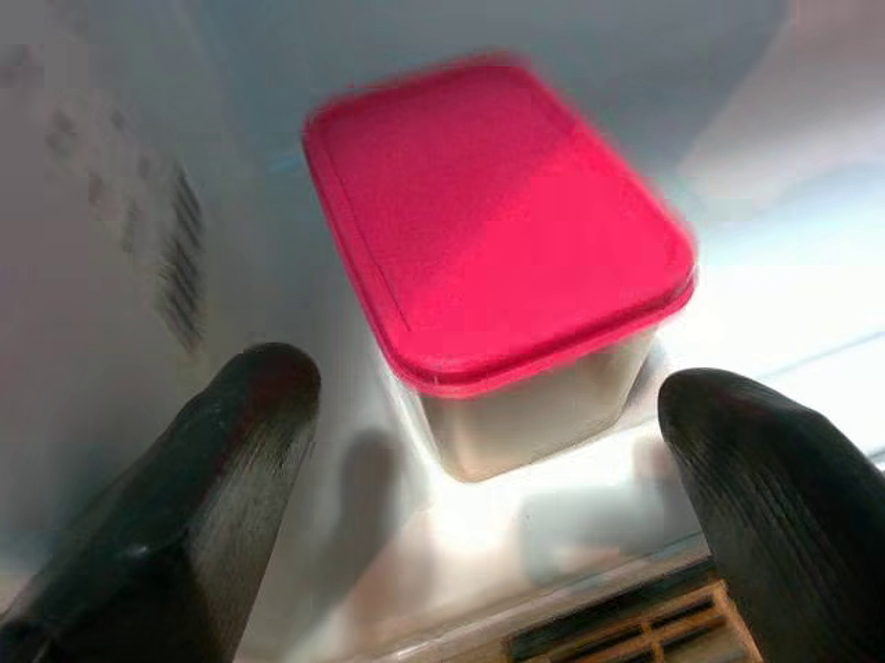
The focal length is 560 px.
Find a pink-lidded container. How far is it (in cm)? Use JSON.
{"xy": [504, 249], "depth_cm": 9.9}
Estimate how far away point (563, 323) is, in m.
0.089
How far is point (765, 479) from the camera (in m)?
0.070
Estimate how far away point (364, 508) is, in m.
0.137
